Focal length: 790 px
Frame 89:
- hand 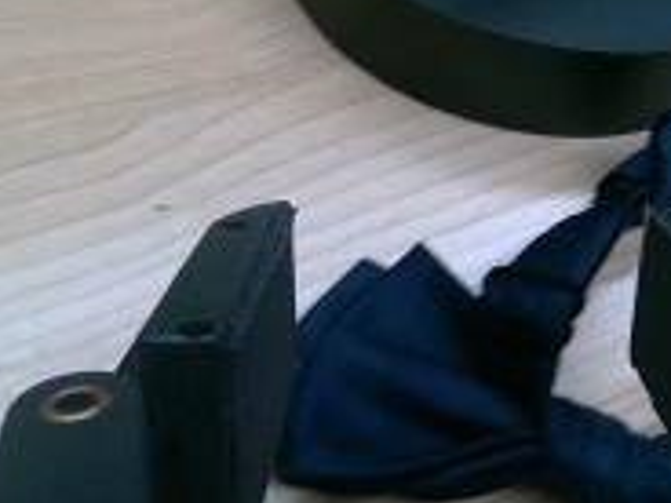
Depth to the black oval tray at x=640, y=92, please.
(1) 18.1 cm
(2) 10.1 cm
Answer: 1
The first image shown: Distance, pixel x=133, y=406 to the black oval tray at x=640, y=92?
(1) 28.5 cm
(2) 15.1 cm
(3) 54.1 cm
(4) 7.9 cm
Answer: 2
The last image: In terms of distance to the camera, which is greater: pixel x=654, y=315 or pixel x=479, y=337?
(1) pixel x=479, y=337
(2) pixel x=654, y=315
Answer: 1
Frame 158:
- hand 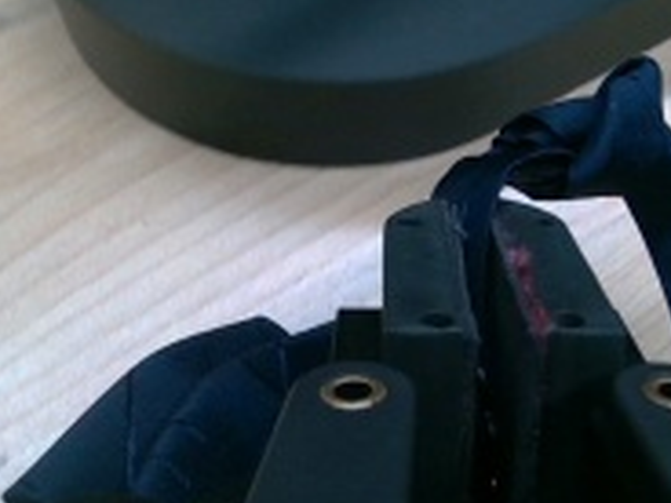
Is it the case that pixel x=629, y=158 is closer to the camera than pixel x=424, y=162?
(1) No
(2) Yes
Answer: 2
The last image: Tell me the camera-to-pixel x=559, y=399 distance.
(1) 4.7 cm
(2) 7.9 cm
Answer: 2
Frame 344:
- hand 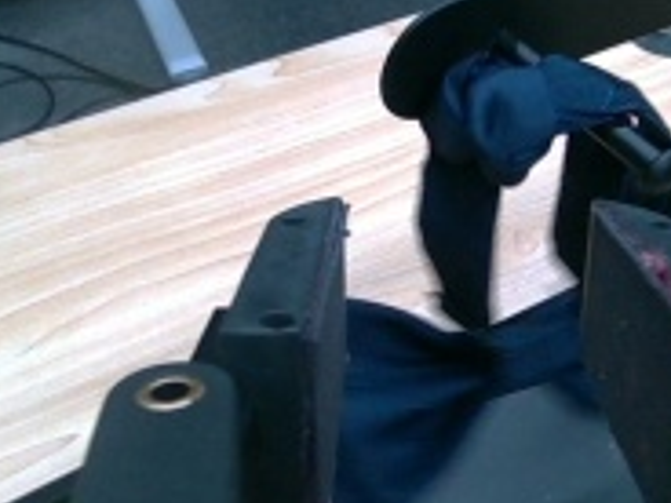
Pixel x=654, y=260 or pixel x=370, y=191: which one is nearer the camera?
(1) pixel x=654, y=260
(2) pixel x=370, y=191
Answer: 1
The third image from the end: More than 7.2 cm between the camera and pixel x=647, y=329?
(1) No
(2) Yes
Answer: 2
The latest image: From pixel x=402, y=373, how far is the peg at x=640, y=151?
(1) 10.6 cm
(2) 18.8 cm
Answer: 1
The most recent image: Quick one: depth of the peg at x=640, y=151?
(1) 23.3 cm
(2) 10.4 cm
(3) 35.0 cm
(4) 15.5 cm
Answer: 2
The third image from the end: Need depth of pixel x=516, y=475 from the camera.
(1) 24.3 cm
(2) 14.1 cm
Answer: 2
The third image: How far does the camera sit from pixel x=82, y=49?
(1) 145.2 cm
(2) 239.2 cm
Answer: 1
